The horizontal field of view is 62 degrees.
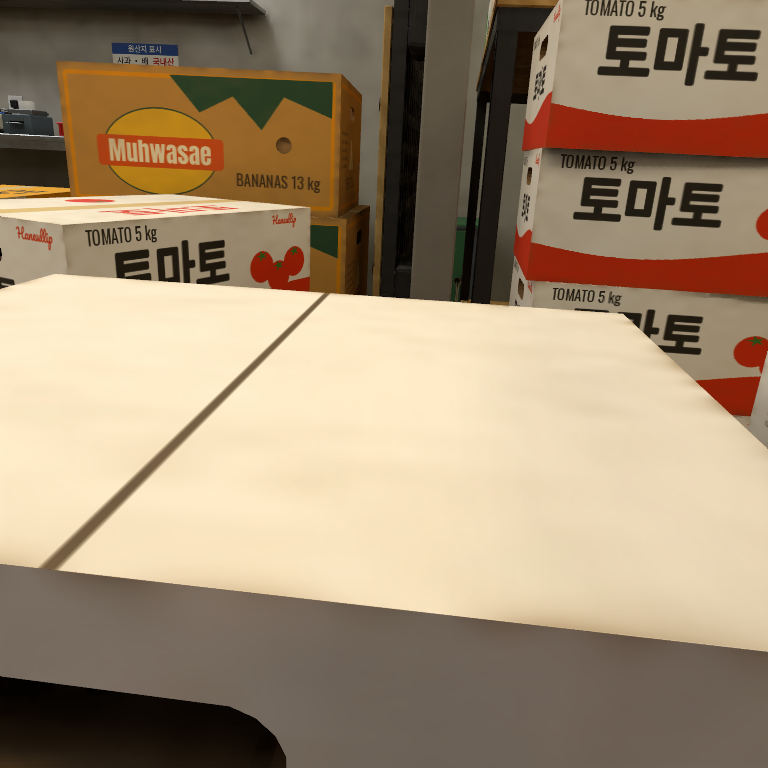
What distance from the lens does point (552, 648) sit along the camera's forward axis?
3.97 inches

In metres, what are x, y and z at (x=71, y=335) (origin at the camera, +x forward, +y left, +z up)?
(0.237, 0.116, 0.018)

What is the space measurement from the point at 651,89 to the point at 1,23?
3.837 m

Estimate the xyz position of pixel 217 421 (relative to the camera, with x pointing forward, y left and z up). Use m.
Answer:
(0.168, 0.044, -0.010)

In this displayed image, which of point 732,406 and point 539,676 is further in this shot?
point 732,406

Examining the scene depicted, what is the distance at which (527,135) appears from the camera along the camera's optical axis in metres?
1.004

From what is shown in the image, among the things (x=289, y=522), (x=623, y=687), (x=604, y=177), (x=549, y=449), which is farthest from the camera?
(x=604, y=177)

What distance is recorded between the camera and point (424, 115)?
1032 millimetres

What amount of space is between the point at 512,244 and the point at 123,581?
351.6 centimetres

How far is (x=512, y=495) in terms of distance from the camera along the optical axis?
0.138 meters

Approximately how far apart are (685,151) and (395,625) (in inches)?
33.10

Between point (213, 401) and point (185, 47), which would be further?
point (185, 47)

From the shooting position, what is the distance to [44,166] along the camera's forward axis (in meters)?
3.599

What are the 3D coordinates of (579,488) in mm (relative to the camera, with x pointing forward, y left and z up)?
(143, -44, -23)

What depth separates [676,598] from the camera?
0.353 feet

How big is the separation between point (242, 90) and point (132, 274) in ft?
1.846

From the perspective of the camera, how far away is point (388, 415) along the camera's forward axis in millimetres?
178

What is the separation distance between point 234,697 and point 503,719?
0.046 metres

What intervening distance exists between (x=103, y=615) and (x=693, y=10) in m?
0.882

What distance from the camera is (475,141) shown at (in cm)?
238.3

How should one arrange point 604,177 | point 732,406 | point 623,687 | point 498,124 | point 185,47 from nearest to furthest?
1. point 623,687
2. point 604,177
3. point 732,406
4. point 498,124
5. point 185,47

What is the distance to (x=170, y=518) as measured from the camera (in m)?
0.123
